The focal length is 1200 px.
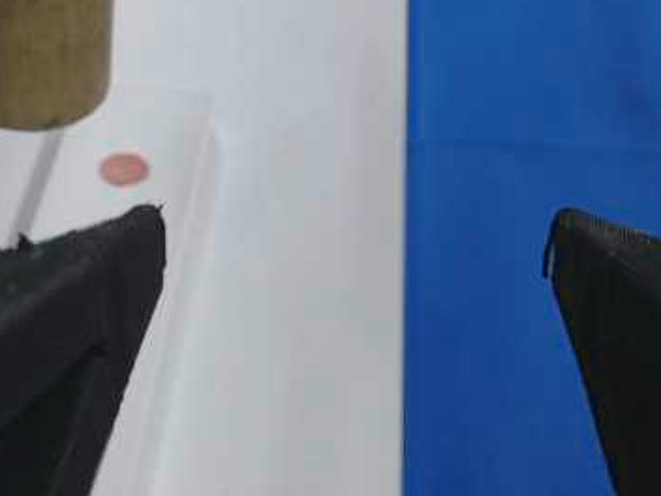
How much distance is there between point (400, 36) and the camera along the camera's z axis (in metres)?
0.564

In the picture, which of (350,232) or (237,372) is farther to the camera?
(350,232)

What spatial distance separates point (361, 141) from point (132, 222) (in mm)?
363

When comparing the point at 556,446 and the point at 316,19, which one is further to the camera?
the point at 316,19

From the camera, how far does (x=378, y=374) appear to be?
1.404ft

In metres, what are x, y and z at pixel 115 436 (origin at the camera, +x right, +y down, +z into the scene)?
(-0.069, 0.060, 0.387)

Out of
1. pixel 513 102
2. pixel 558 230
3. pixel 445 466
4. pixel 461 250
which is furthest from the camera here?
pixel 513 102

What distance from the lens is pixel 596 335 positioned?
0.477ft

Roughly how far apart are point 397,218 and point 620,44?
0.558 ft

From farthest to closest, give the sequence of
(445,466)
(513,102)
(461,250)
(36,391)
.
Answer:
(513,102) > (461,250) > (445,466) > (36,391)

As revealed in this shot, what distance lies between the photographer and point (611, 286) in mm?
136

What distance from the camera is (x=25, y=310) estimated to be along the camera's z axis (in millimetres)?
118

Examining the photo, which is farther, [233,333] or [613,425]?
[233,333]

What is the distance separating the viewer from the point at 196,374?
1.392 ft

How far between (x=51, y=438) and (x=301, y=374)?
0.291m

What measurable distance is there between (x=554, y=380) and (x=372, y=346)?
2.63 inches

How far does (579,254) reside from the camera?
0.493ft

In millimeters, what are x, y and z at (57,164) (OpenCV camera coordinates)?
(-107, -33, 469)

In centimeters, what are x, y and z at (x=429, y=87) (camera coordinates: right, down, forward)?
(4.5, -7.3, 54.4)

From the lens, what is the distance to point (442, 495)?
0.399m

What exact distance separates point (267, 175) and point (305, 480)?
146 millimetres

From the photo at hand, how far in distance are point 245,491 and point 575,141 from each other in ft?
0.742

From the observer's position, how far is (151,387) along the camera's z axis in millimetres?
405
